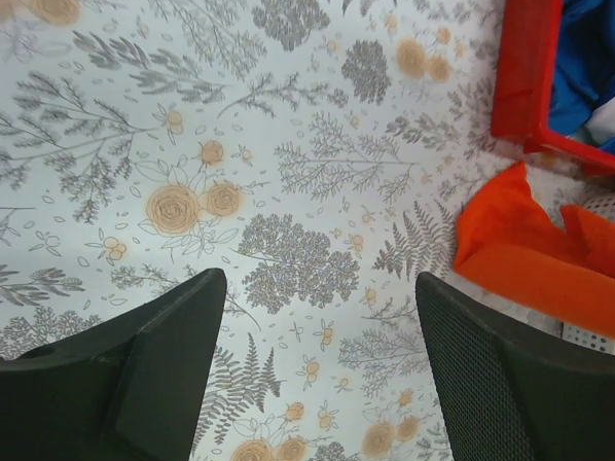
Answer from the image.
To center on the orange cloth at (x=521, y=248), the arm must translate right.
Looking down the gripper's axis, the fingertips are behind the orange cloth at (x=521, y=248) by 17.8 cm.
